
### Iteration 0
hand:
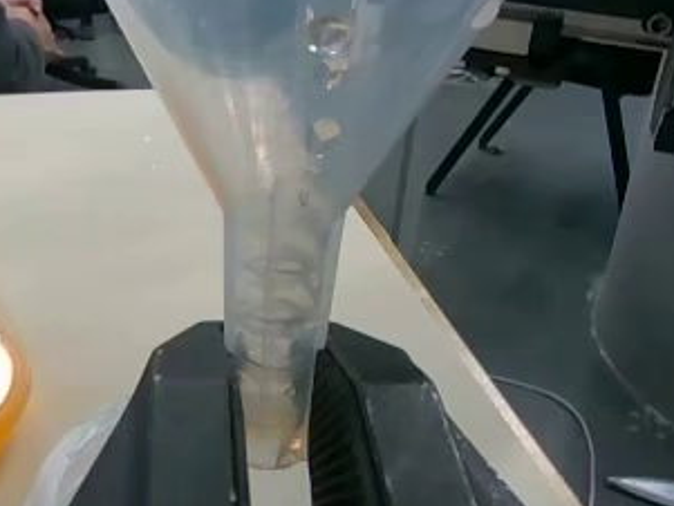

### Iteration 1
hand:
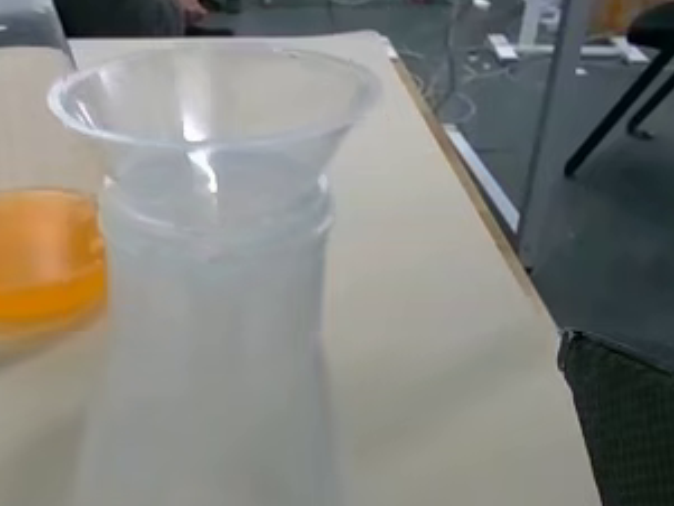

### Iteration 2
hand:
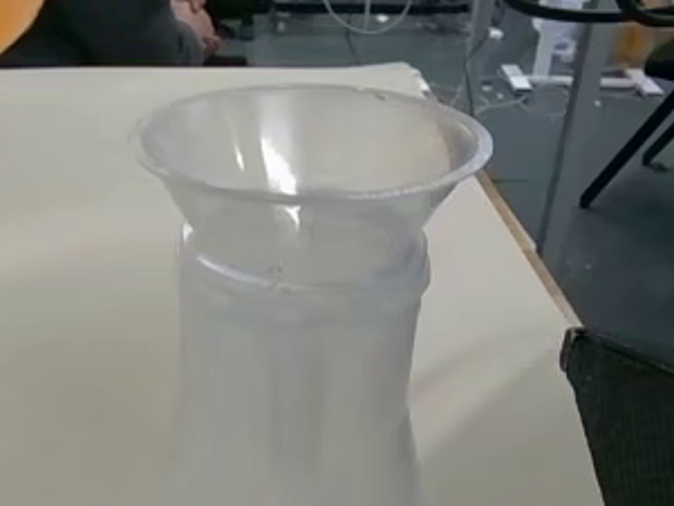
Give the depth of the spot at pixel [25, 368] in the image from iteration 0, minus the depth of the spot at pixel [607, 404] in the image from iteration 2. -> 7.5 inches
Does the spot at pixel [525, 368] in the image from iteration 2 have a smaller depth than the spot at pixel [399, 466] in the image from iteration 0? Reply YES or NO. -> NO
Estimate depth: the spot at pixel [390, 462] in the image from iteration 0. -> approximately 2.7 inches
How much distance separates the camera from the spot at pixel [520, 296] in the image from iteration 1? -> approximately 14.1 inches
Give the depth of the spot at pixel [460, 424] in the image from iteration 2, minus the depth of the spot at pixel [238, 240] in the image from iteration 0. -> 7.9 inches
